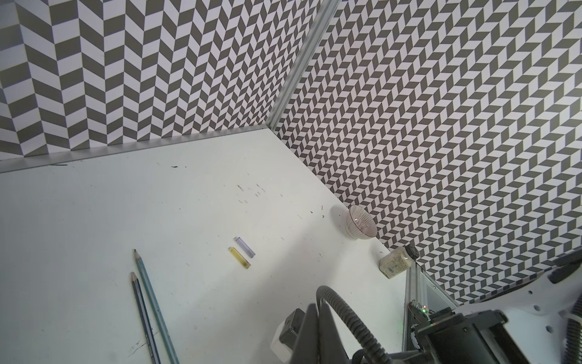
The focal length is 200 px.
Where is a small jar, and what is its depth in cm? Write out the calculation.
Position in the image: (397, 262)
Edge pixels: (382, 272), (416, 248)
Apparent size = √((416 − 382)² + (272 − 248)²) = 42 px
Physical size ≈ 11.8 cm
Depth = focal length × physical size ÷ apparent size = 200 × 11.8 ÷ 42 = 56.2 cm
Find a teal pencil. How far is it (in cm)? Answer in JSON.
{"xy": [164, 332], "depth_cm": 26.9}
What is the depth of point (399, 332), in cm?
51.4
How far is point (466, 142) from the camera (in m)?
0.580
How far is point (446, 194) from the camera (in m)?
0.651
